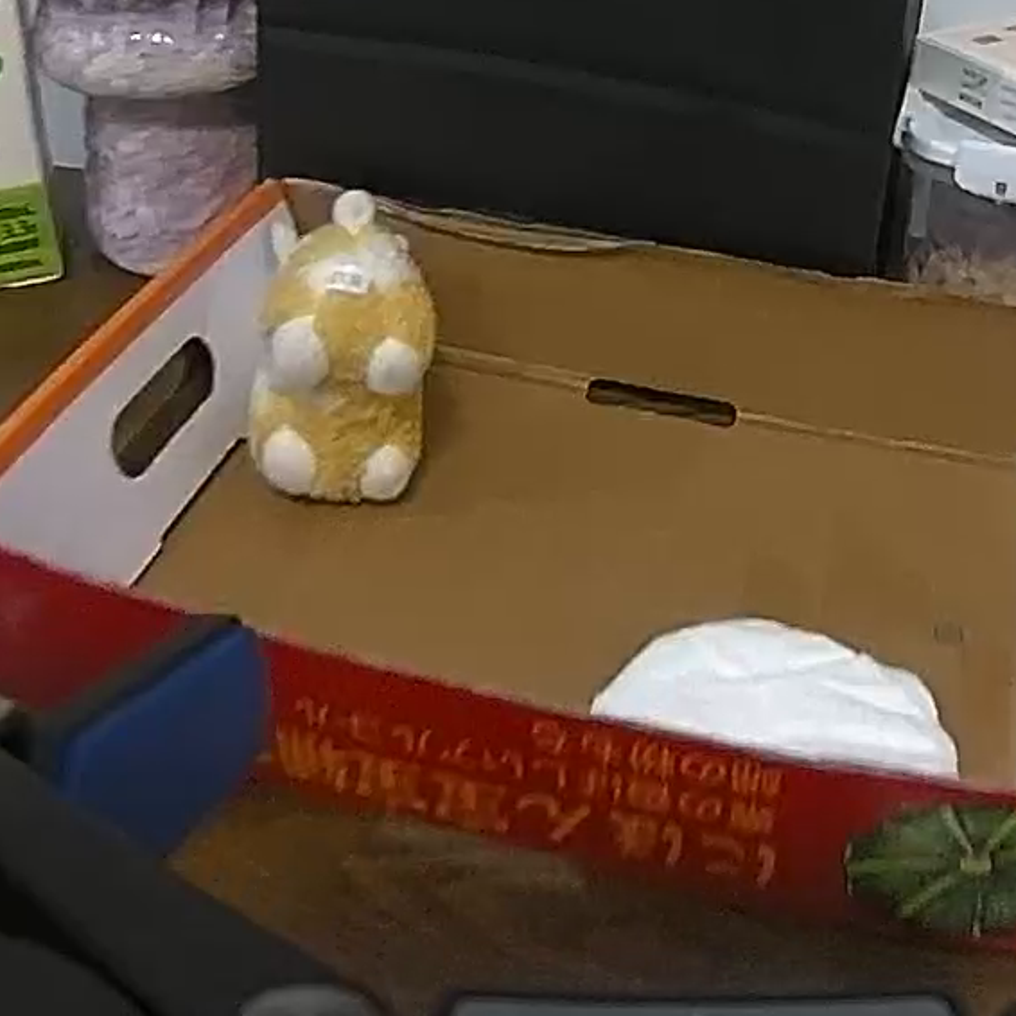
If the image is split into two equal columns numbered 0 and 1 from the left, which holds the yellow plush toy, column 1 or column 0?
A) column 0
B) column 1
A

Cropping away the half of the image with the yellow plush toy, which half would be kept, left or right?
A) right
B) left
A

